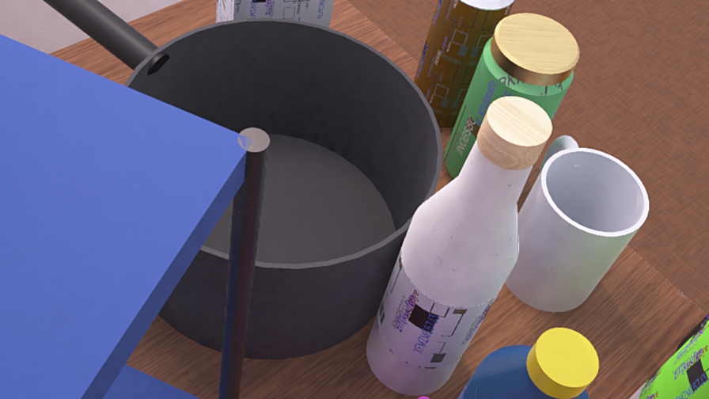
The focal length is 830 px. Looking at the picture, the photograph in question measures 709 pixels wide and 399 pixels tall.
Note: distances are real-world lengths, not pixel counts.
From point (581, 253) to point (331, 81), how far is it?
0.21 meters

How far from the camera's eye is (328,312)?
1.634 ft

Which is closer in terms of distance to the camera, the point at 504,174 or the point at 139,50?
the point at 504,174

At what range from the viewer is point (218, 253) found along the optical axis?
1.447 ft

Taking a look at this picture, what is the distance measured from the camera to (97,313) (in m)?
0.25

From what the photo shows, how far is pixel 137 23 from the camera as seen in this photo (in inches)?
27.60

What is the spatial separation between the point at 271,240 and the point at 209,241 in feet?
0.14

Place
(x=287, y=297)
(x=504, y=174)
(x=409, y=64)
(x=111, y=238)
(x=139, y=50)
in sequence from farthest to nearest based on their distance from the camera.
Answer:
(x=409, y=64), (x=139, y=50), (x=287, y=297), (x=504, y=174), (x=111, y=238)

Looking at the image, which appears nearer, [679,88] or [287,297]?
[287,297]

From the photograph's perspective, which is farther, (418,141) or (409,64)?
(409,64)

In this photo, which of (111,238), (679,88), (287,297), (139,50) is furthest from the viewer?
(679,88)

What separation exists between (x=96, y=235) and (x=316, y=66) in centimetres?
34.5

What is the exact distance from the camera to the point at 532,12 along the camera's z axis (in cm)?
199.4

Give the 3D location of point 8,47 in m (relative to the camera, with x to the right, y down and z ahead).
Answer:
(-0.128, -0.056, 0.306)

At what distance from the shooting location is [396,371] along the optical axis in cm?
51.7

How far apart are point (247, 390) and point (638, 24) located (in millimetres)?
1782

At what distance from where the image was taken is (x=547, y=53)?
0.55 metres

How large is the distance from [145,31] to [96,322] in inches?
19.49

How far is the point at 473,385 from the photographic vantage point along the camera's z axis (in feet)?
1.37

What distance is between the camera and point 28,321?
0.796ft

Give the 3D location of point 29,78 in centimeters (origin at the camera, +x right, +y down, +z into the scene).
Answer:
(-11.7, -4.4, 29.9)

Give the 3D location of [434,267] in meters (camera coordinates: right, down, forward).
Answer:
(0.041, 0.035, 0.428)

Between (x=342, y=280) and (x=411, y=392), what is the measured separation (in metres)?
0.11
